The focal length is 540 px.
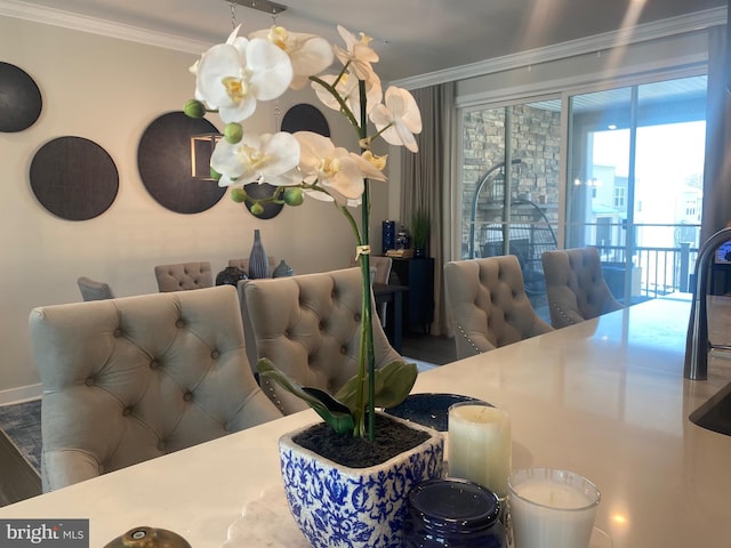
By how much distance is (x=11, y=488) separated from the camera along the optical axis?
2408 mm

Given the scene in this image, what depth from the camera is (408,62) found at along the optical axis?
502 cm

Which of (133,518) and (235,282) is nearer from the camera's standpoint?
(133,518)

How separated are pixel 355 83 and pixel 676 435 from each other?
0.88 metres

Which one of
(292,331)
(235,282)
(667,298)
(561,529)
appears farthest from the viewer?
(235,282)

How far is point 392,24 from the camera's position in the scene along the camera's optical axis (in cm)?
400

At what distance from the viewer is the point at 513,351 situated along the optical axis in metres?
1.65

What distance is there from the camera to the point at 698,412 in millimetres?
1138

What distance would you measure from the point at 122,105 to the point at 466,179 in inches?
126

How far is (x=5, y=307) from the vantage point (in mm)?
3680

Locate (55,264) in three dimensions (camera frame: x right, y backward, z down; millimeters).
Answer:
(-2217, -3869, -69)

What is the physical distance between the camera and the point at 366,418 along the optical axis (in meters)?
0.70

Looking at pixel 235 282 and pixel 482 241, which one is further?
pixel 482 241

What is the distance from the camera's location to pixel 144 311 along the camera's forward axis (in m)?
1.31

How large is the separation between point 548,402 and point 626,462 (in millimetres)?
294

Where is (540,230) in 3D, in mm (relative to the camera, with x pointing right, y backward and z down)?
(1647, -5086, -413)

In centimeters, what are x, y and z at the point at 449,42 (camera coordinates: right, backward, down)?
(69, -443, -189)

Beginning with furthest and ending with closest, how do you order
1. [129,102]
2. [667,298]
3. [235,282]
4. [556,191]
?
[556,191] → [129,102] → [235,282] → [667,298]

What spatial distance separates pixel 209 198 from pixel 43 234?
128cm

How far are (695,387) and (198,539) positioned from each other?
1171 millimetres

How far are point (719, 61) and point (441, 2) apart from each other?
1.95 m

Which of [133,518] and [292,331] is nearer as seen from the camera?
[133,518]

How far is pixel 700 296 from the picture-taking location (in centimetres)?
133
